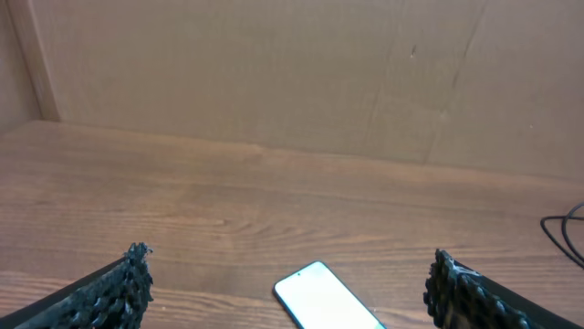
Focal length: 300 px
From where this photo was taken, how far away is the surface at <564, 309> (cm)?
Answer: 36.6 cm
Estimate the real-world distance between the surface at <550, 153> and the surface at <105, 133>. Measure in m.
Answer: 0.972 m
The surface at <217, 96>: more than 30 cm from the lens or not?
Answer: Yes
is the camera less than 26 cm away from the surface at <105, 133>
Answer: No
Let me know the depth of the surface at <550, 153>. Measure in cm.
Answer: 65.3 cm
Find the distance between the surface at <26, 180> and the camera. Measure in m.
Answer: 0.466 m
